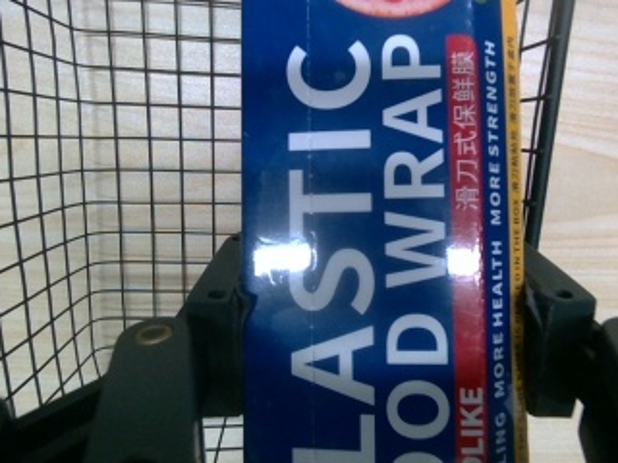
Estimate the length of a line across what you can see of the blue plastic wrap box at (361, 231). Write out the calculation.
Real size ≈ 5.1 cm
Endpoints: (242, 231), (522, 231)
Size in the image = 522 − 242 = 280 px
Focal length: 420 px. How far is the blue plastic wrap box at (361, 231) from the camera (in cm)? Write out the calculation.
Depth = focal length × real size / size in the image = 420 × 5.1 / 280 = 7.7 cm
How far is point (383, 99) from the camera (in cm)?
7.3
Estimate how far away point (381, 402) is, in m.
0.075
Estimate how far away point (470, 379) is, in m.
0.074
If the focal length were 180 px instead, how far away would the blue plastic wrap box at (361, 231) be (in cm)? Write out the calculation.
Depth = focal length × real size / size in the image = 180 × 5.1 / 280 = 3.3 cm
